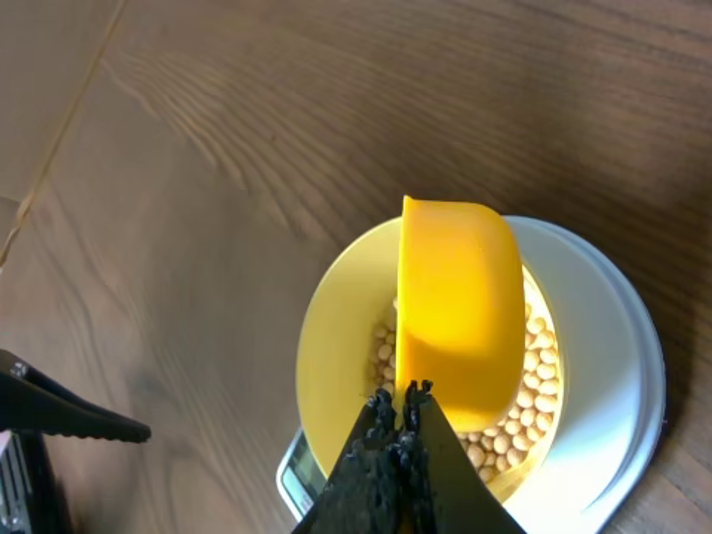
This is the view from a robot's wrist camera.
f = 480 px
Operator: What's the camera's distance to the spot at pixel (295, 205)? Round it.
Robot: The spot at pixel (295, 205) sits 38 centimetres from the camera.
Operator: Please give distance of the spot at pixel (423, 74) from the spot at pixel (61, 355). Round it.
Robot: Measured in 3D, the distance from the spot at pixel (423, 74) to the spot at pixel (61, 355) is 54 centimetres.
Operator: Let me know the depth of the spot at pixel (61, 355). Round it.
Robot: The distance between the lens and the spot at pixel (61, 355) is 60 centimetres.
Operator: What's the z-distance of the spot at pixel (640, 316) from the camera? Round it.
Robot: Looking through the camera, the spot at pixel (640, 316) is about 19 centimetres away.
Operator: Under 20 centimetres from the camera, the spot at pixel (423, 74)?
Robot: Nope.
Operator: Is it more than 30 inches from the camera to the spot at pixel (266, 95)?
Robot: Nope.
